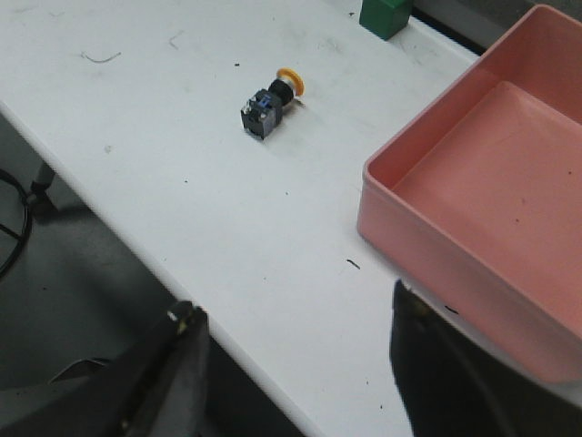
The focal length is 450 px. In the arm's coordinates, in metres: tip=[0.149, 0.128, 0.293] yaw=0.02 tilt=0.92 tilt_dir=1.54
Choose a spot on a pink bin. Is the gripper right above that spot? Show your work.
Pink bin: pixel (471, 204)
Going straight down, the gripper lands: below the picture
Error right in the picture: about 0.201 m
Error up in the picture: about 0.216 m
Picture right, in the arm's axes = (cos(yaw), sin(yaw)) = (cos(0.02), sin(0.02)) = (1.000, 0.020)
Picture up, in the arm's axes = (-sin(yaw), cos(yaw)) = (-0.020, 1.000)
Move = error right * picture right + error up * picture up = 0.201 * (1.000, 0.020) + 0.216 * (-0.020, 1.000) = (0.197, 0.220) m
Goal = tip + move = (0.149, 0.128) + (0.197, 0.220) = (0.346, 0.348) m
Length of the move = sqrt(0.197^2 + 0.220^2) = 0.295 m
Lined up (within 0.02 m)? 0.295 >= 0.02, so no
